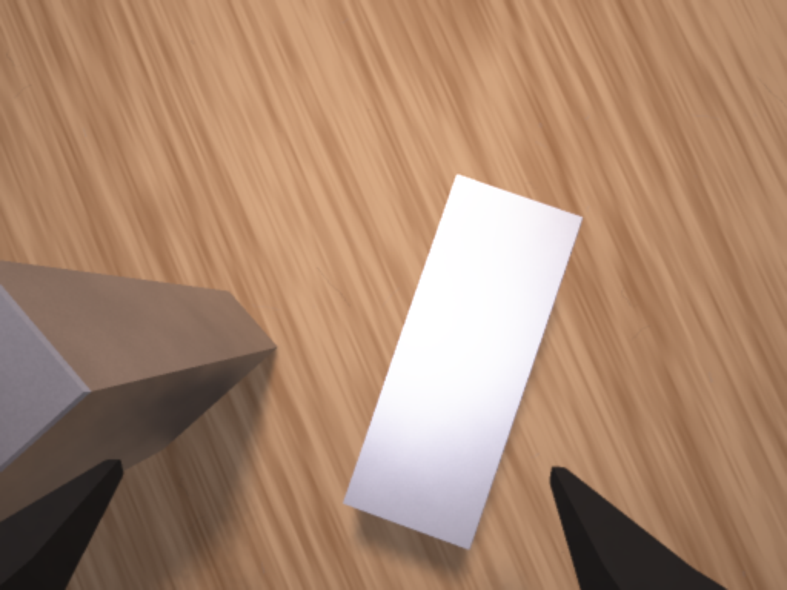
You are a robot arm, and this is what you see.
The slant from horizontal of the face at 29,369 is 0°.
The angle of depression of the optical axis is 87°.
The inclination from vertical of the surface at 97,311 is 0°.
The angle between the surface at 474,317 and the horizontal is 0°.
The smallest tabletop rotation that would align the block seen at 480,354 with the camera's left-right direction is 71°.
